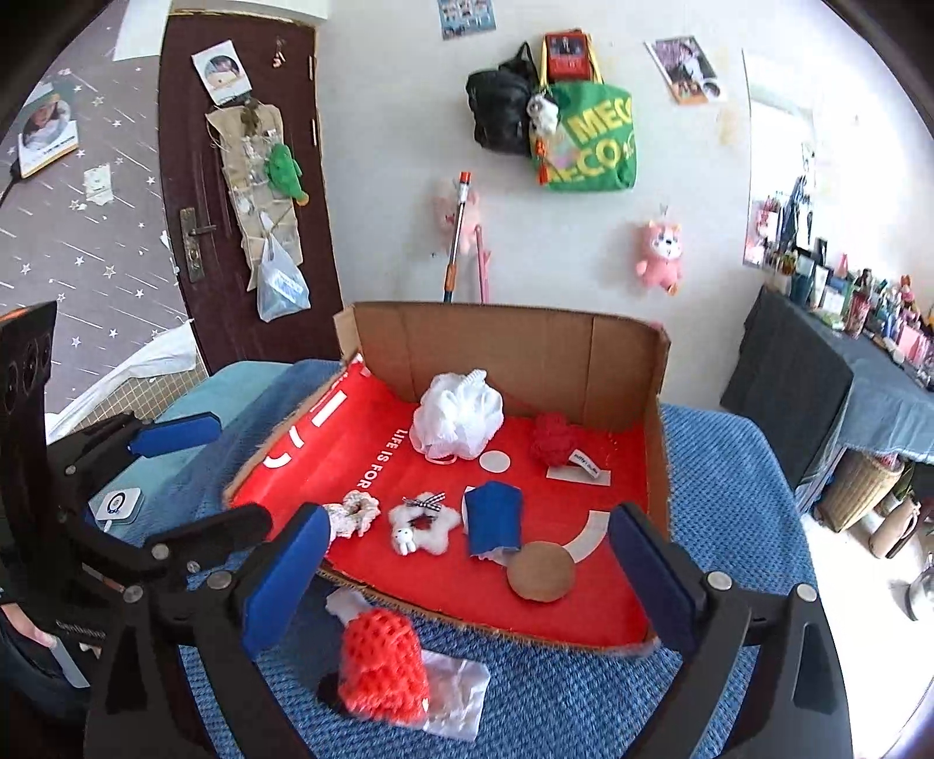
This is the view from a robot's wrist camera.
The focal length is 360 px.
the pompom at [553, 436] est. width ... 46 mm
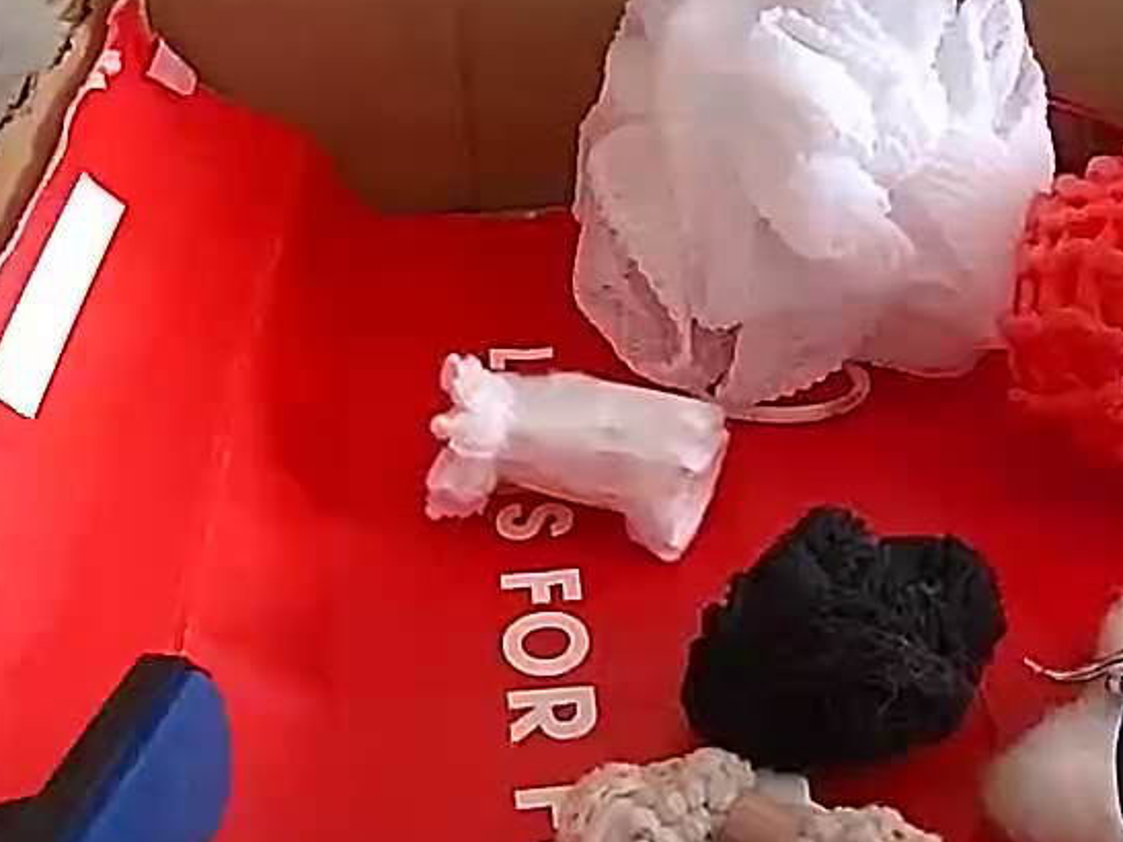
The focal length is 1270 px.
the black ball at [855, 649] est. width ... 34 mm
